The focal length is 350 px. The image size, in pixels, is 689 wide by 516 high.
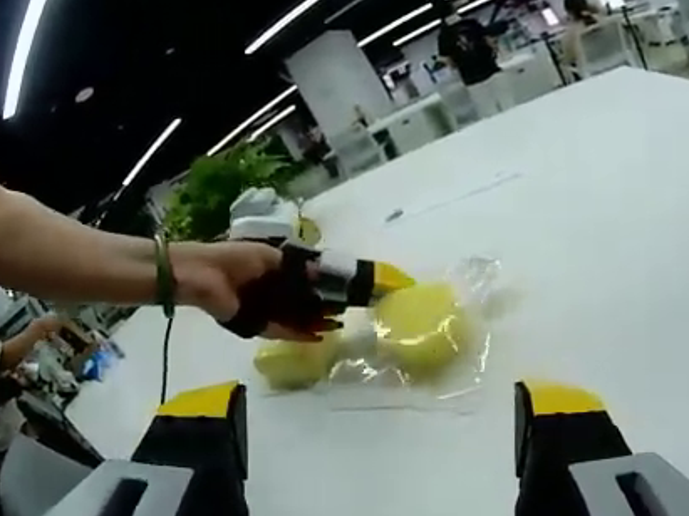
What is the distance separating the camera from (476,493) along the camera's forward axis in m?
0.162

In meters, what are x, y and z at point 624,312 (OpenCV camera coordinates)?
(0.199, 0.044, 0.195)

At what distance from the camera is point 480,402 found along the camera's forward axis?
8.67 inches

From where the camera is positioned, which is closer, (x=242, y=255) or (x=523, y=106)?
(x=242, y=255)

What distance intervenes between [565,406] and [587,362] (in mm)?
150

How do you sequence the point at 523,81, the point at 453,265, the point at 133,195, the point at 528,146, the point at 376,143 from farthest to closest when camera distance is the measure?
the point at 133,195 > the point at 376,143 > the point at 523,81 > the point at 528,146 > the point at 453,265

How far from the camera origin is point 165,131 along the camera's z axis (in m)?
4.688

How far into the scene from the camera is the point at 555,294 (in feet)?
0.849

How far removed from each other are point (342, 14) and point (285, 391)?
5.846 metres

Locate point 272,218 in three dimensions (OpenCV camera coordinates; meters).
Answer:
(-0.070, -0.038, 0.339)

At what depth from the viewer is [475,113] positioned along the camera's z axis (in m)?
2.842

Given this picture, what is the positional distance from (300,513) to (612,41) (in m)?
2.991

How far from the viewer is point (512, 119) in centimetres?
84.5

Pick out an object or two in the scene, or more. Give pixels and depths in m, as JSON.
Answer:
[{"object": "yellow silicone block", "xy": [419, 319], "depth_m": 0.282}]

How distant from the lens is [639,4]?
176.9cm

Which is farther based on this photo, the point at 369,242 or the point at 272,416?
the point at 369,242

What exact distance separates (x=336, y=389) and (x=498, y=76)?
281.5cm

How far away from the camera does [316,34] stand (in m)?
4.774
